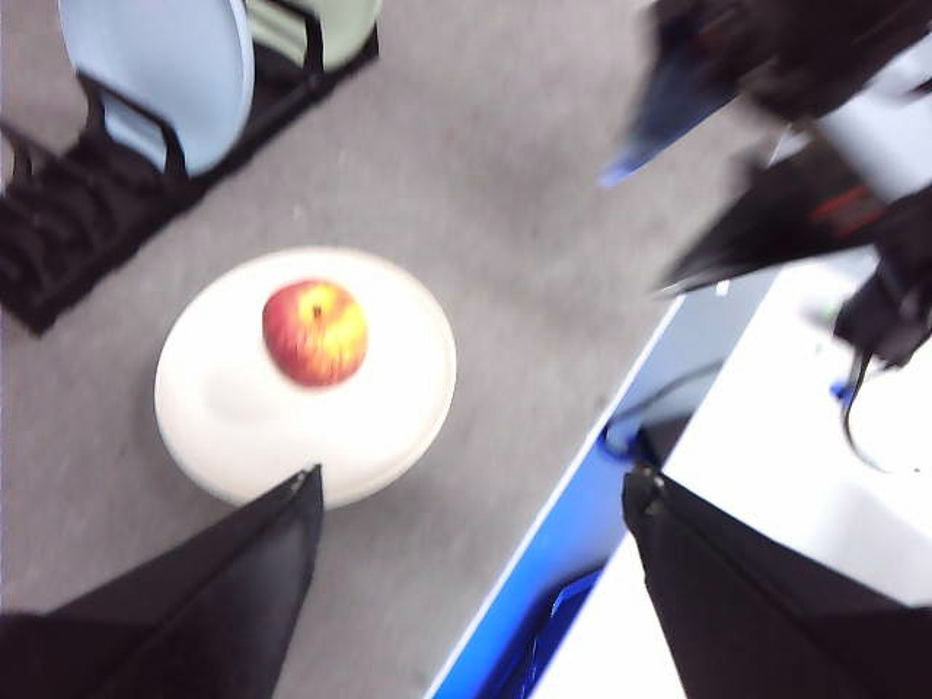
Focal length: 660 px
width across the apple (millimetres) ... 67
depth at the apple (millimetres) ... 428
